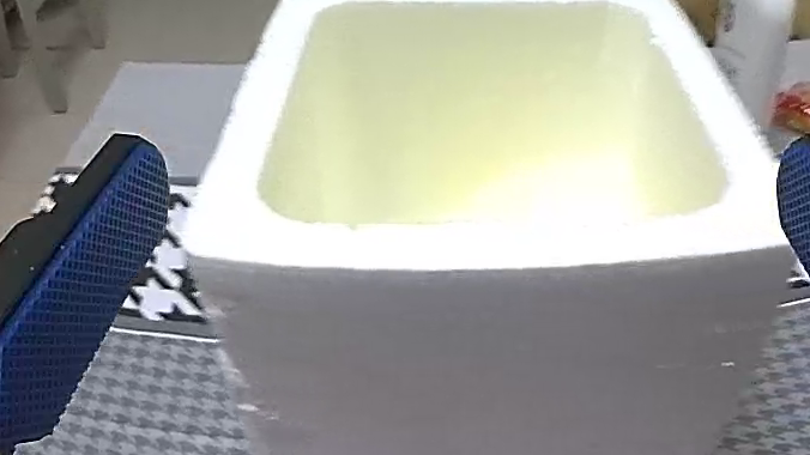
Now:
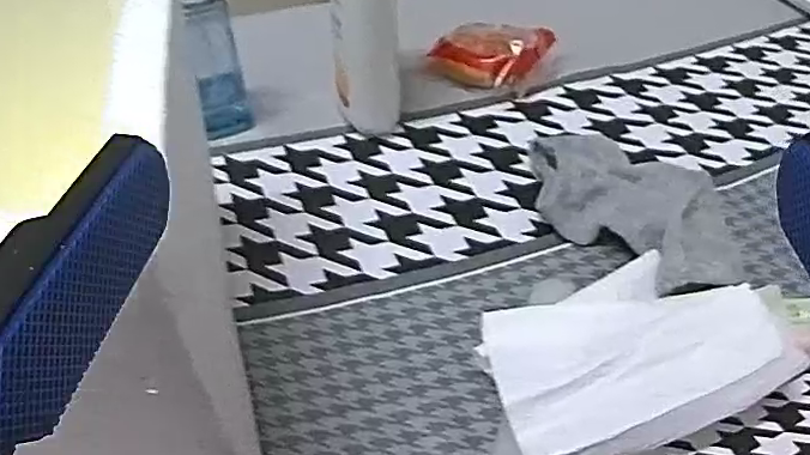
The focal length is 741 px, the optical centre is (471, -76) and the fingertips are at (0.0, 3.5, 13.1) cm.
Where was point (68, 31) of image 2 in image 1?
[562, 64]
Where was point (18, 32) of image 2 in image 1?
[508, 60]
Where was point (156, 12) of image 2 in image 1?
[700, 60]
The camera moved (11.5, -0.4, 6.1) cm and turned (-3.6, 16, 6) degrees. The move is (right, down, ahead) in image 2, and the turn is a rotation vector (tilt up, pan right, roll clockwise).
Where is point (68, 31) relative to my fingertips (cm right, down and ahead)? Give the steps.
Match in image 1: (562, 64)
Lens distortion: too large to triangulate
Depth by eye ≈ 27.1 cm
Right of the camera ≈ -16.6 cm
Down from the camera ≈ 4.4 cm
Offset = (right, down, depth) - fingertips = (-16.6, 4.4, 27.1) - (0.0, 3.5, 13.1) = (-16.6, 0.9, 14.0) cm
Would closing now pinch that exact spot? no
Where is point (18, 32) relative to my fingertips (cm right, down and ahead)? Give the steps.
Match in image 1: (508, 60)
Lens distortion: too large to triangulate
Depth by eye ≈ 26.5 cm
Right of the camera ≈ -18.9 cm
Down from the camera ≈ 4.6 cm
Offset = (right, down, depth) - fingertips = (-18.9, 4.6, 26.5) - (0.0, 3.5, 13.1) = (-18.9, 1.1, 13.4) cm
Would closing now pinch that exact spot? no
